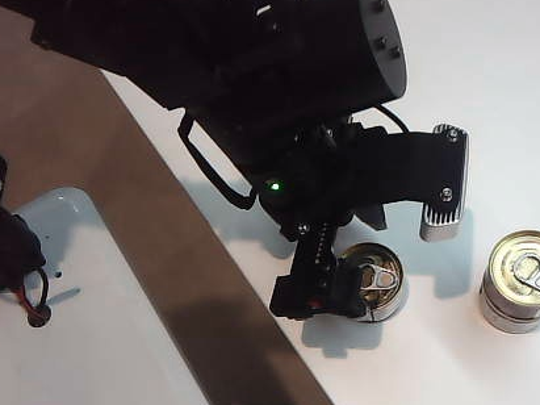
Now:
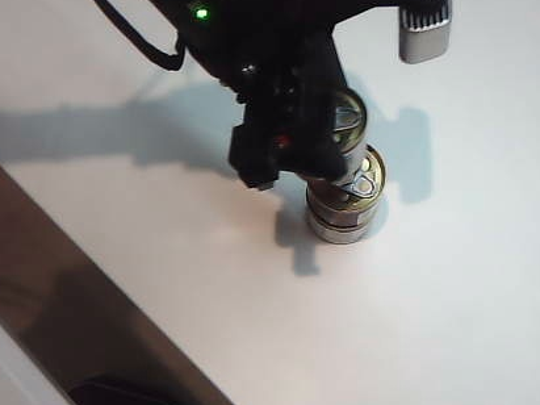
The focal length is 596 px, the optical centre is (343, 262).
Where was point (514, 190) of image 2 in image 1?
out of view
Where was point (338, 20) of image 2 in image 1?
moved
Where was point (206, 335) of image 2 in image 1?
out of view
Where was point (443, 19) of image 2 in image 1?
moved
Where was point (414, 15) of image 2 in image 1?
moved
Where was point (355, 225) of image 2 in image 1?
[530, 318]
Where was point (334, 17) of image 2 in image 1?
moved
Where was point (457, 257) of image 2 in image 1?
out of view
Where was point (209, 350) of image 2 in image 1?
out of view
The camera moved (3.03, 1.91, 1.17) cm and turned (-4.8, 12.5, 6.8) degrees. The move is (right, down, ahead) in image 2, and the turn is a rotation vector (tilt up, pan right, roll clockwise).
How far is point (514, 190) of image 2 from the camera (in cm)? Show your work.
In image 1: out of view, so can't triangulate
Estimated depth ~ 48.2 cm
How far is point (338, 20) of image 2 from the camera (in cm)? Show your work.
In image 1: it moved, so can't triangulate
Estimated depth ~ 26.8 cm
